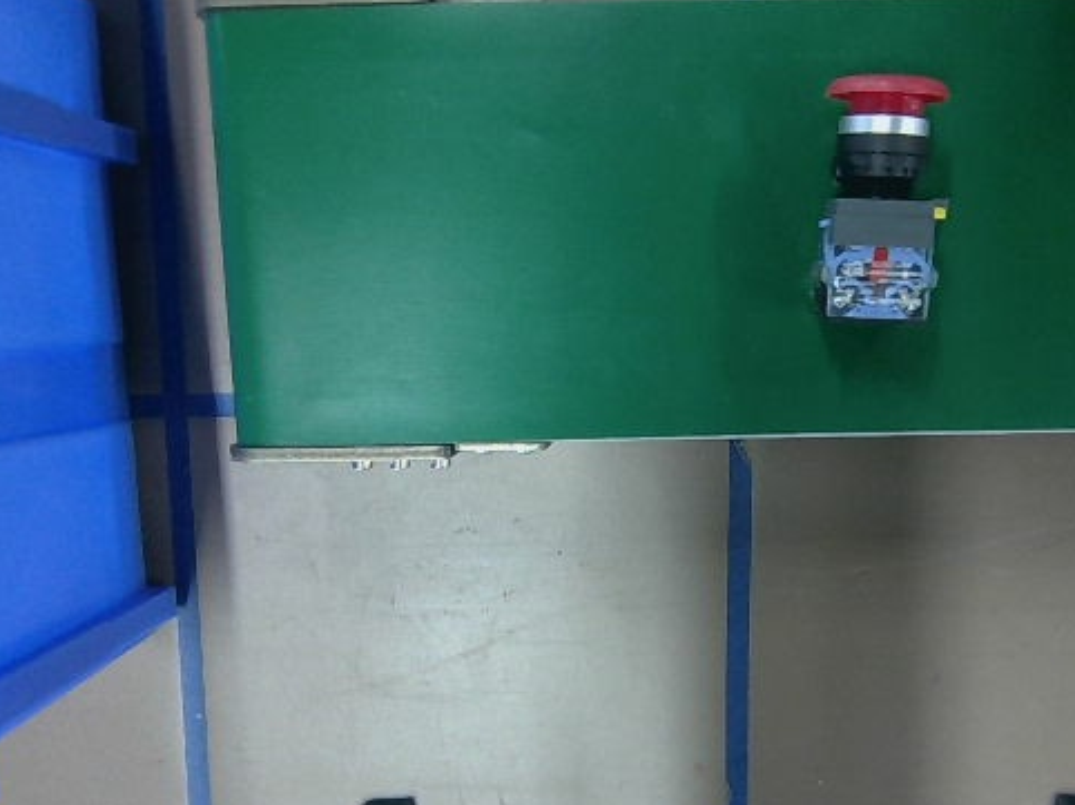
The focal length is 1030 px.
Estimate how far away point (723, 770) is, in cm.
46.0
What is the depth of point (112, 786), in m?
0.461
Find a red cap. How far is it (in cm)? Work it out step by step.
Position in the image: (873, 94)
Edge pixels: (828, 91), (948, 96)
Span in pixels = sqrt((948 - 828)^2 + (96 - 91)^2) = 120 px
Actual span ≈ 4.0 cm
Depth = focal length * actual span / span in pixels = 1030 * 4.0 / 120 = 34.3 cm
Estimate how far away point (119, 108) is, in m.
0.422
